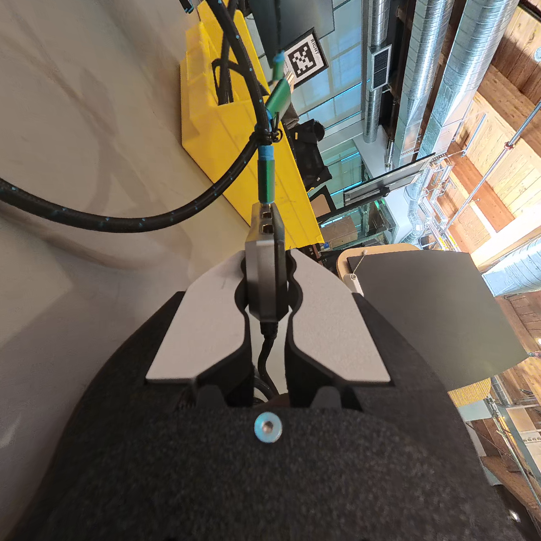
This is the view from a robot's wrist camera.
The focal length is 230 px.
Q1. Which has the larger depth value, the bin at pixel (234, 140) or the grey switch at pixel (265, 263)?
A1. bin

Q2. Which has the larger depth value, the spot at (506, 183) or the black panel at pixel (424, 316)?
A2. spot at (506, 183)

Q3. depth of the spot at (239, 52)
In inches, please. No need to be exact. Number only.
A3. 5

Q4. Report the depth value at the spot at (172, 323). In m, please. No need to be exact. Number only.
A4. 0.08

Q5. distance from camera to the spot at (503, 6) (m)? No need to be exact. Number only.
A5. 2.05

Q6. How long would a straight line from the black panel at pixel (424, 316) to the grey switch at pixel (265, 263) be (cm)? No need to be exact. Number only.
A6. 51

